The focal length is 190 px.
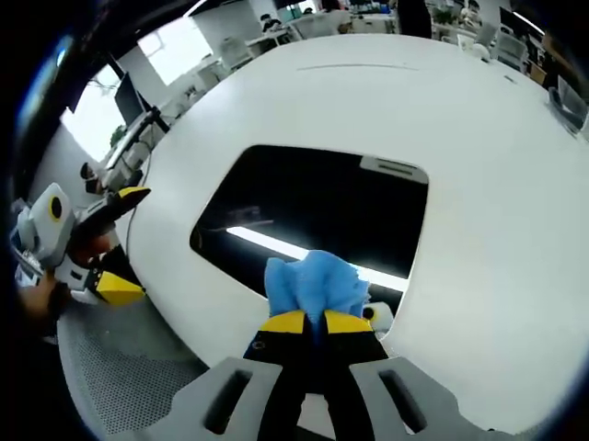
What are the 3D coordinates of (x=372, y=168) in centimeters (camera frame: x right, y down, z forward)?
(6.3, -5.3, 17.2)

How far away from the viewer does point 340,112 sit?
237mm

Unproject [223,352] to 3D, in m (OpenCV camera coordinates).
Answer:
(-0.075, 0.117, 0.136)

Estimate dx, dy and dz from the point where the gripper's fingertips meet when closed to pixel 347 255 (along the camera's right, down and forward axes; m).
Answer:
(0.020, -0.031, 0.015)

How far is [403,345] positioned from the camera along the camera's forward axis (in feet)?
0.342

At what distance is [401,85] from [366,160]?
21.4cm

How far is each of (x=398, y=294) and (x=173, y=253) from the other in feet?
0.840

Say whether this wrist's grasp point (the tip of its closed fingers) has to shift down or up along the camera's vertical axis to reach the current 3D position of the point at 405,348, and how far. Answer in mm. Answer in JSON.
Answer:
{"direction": "down", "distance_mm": 33}

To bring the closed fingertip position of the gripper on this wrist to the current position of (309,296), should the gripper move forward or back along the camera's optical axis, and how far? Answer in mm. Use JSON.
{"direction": "back", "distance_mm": 21}

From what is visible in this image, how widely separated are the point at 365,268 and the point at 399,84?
325 mm

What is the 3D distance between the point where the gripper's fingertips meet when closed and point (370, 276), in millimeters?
39

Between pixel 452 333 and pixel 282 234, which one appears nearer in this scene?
pixel 452 333

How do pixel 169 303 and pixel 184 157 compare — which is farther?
pixel 184 157

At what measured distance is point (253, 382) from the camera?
0.044m

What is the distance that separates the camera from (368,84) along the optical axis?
10.39 inches

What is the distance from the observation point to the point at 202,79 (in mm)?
2843

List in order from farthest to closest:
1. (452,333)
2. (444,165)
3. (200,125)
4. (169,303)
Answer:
1. (200,125)
2. (169,303)
3. (444,165)
4. (452,333)

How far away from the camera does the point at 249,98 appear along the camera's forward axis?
36.5 centimetres

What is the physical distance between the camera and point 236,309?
0.502ft

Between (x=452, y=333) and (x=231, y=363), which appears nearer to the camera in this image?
(x=231, y=363)

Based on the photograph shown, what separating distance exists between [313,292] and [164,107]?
203.03 inches

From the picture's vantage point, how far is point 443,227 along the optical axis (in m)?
0.132

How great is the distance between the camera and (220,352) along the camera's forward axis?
0.137 m

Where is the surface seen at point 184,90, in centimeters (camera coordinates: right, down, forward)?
(-285.2, -313.8, 305.8)

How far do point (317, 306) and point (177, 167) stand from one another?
0.378 m

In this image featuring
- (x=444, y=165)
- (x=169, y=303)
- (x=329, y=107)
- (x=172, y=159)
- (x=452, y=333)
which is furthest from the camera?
(x=172, y=159)

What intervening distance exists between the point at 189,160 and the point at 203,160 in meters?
0.058
